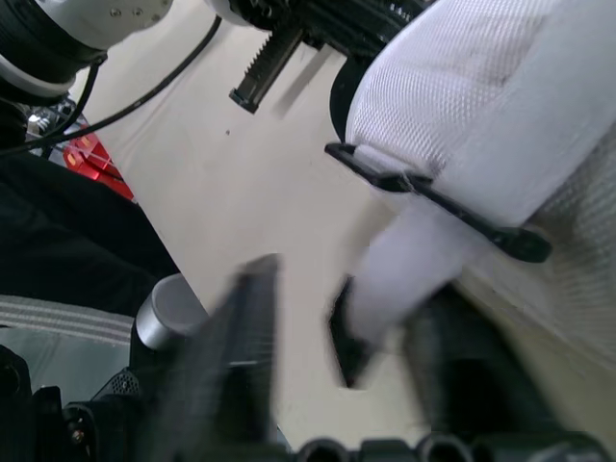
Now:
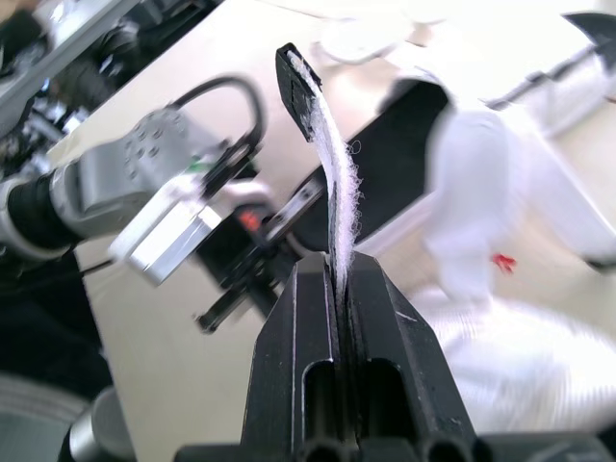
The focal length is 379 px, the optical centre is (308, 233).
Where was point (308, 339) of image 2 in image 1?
on the gripper
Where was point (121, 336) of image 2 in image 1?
[160, 190]
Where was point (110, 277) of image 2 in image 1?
[137, 141]
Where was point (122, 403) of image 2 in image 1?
[174, 255]
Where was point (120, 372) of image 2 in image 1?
[166, 225]
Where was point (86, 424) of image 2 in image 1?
[150, 317]
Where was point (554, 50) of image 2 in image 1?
out of view
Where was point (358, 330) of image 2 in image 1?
on the gripper
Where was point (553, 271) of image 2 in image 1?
out of view
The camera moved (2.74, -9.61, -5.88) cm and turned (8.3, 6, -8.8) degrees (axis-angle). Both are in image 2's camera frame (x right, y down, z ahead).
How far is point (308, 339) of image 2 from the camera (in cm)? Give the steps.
Same point in image 1: it moves with the camera, so can't triangulate
Depth ≈ 6.4 cm
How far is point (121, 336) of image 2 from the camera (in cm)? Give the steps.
Same point in image 1: (160, 190)
Lens distortion: small
Corrected for the turn = (160, 190) rotated by (-8.3, -6, 8.8) degrees = (119, 218)
Disparity in y = 218 - 336 = -118 px
Pixels from centre = 218 - 233 = -15 px
Depth = (focal length * move down - pixels from centre * move ahead) / disparity = (379 * (-9.61) - (-15) * (-5.88)) / (-118) = (-3642.19 - 88.2) / (-118) = -3730.39 / (-118) = 31.6 cm
